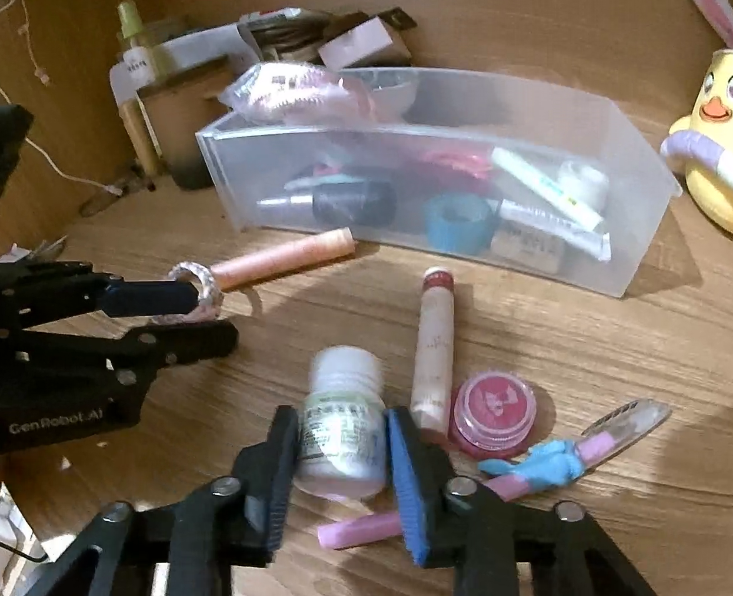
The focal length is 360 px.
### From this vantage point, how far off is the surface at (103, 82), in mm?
roughly 318 millimetres

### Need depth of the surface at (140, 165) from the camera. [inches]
roughly 14.8 inches

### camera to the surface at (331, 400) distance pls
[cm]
roughly 11.1 centimetres

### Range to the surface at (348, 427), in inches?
roughly 4.1 inches

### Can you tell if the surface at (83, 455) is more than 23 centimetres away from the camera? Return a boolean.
false

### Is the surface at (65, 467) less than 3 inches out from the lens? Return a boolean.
false

